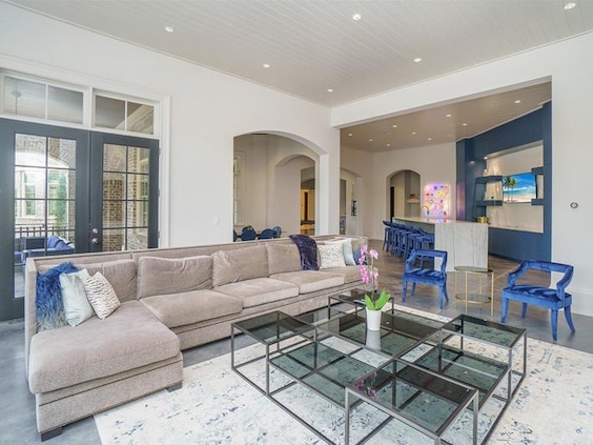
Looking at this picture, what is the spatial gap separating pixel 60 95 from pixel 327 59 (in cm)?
384

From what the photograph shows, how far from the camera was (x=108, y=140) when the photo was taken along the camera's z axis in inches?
178

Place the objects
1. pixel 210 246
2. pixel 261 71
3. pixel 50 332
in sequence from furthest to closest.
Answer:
pixel 261 71 > pixel 210 246 > pixel 50 332

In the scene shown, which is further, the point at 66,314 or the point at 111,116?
the point at 111,116

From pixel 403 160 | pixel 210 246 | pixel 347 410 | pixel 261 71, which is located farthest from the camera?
pixel 403 160

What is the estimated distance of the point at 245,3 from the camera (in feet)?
12.1

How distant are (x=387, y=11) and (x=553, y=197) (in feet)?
11.6

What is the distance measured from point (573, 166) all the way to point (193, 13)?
5464 mm

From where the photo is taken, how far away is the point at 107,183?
4.54 meters

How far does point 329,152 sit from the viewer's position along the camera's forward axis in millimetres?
7579

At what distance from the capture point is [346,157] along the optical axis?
1245 centimetres

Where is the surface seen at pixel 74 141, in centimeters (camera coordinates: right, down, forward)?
(-295, -108, 426)

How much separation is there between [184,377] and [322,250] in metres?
2.82

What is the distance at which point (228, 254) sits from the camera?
399 cm

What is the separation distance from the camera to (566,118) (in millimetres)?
4382

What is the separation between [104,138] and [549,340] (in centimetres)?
607

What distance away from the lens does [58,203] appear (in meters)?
4.19

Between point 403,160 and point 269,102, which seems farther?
point 403,160

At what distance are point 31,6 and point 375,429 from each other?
5648mm

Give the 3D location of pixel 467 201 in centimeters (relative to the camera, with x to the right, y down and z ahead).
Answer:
(551, -68, 1000)

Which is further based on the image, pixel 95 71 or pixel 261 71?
pixel 261 71

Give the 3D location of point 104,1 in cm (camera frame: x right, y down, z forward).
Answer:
(-222, -256, 371)

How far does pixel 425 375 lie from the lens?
79.5 inches
